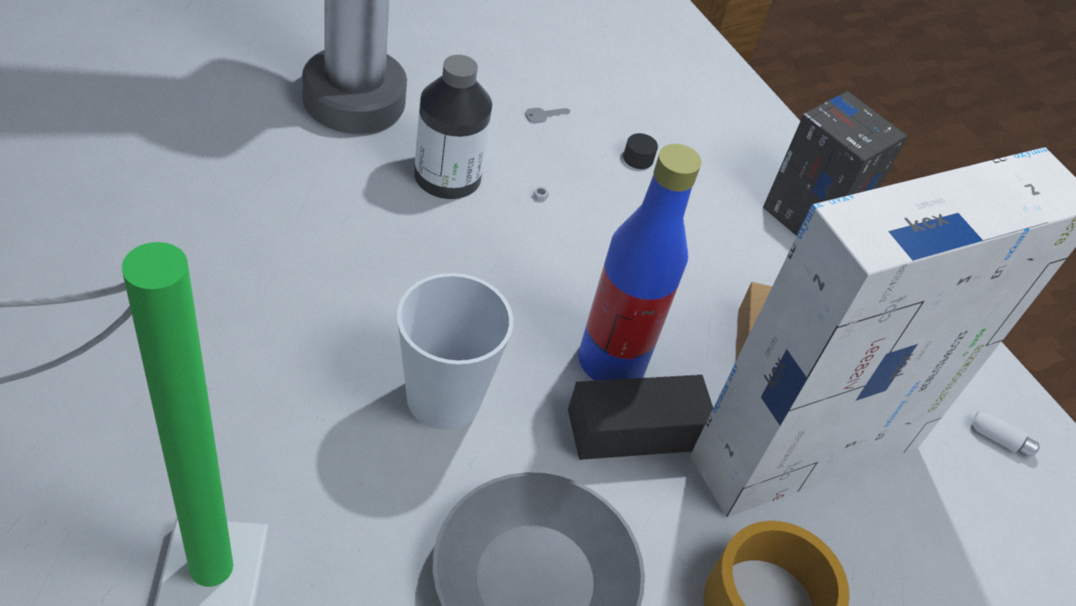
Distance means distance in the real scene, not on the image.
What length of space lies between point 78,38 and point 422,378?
1.876 feet

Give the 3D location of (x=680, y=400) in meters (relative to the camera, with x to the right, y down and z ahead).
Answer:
(0.112, 0.077, 0.842)

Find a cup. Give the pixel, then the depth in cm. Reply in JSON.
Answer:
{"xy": [455, 334], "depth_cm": 84.6}

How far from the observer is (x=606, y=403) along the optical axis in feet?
2.72

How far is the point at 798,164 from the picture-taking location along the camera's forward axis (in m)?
1.00

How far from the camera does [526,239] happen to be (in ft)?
3.23

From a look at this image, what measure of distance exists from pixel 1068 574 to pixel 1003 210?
0.35 meters

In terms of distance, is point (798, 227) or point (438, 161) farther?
point (798, 227)

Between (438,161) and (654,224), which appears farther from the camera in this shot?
(438,161)

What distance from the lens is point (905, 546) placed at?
83.4 cm

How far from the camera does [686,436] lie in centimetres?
84.0

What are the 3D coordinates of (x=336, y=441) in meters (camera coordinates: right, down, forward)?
(-0.155, 0.106, 0.819)

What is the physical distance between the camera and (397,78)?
1.05 metres

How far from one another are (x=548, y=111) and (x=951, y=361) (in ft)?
1.64

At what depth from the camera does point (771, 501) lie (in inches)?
33.15

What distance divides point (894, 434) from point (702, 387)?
15.5 cm

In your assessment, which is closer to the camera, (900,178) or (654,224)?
(654,224)

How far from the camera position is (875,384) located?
2.442ft
